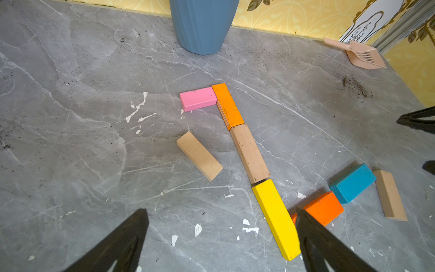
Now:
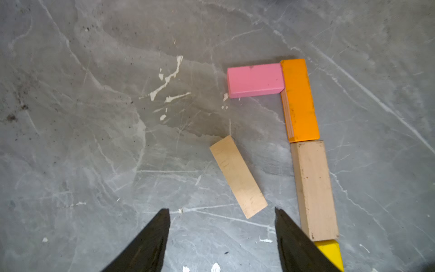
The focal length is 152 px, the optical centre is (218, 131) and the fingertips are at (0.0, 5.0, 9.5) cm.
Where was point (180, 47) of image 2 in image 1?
[145, 86]
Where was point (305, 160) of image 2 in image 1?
[239, 135]
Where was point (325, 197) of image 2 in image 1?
[256, 154]
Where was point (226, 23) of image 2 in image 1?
[174, 70]
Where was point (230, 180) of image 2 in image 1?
[195, 158]
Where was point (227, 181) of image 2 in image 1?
[193, 163]
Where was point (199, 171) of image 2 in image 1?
[172, 162]
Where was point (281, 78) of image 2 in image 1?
[214, 94]
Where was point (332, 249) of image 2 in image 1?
[268, 183]
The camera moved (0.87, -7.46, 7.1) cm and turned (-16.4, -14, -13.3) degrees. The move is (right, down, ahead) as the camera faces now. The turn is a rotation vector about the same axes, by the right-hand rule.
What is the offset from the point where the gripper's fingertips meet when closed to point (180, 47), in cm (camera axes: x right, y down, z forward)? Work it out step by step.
Same point in image 1: (145, 86)
Lens distortion: small
With the camera's turn undone = (145, 86) rotated by (16.4, 14, 13.3) degrees = (197, 26)
Parallax in y = 26 - 47 = -21 px
Pixels from centre = 26 - 131 = -105 px
Depth = (focal length × move down - pixels from centre × move ahead) / parallax = (152 × (-7.46) - (-105) × 7.1) / (-21) = (-1133.92 - (-745.5)) / (-21) = -388.42 / (-21) = 18.5 cm
Right of the camera ≈ -4.7 cm
Down from the camera ≈ -9.6 cm
Offset = (right, down, depth) - fingertips = (-4.7, -9.6, 18.5) - (0.0, 5.0, 9.5) = (-4.7, -14.6, 9.0) cm
Between the fingers? no
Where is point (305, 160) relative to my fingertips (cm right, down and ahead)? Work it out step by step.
Same point in image 1: (239, 135)
Lens distortion: small
With the camera's turn undone = (239, 135) rotated by (16.4, 14, 13.3) degrees = (284, 99)
Parallax in y = 99 - 160 = -61 px
Pixels from centre = 99 - 131 = -32 px
Depth = (focal length × move down - pixels from centre × move ahead) / parallax = (152 × (-7.46) - (-32) × 7.1) / (-61) = (-1133.92 - (-227.2)) / (-61) = -906.72 / (-61) = 14.9 cm
Right of the camera ≈ 8.6 cm
Down from the camera ≈ 2.6 cm
Offset = (right, down, depth) - fingertips = (8.6, 2.6, 14.9) - (0.0, 5.0, 9.5) = (8.6, -2.4, 5.4) cm
Between the fingers? no
